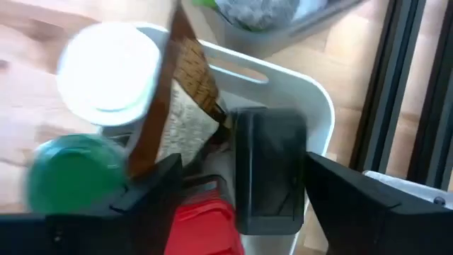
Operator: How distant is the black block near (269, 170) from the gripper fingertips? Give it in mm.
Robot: About 10mm
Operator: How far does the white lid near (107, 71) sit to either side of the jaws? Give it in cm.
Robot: 6.0cm to the left
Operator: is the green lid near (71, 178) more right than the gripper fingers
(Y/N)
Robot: N
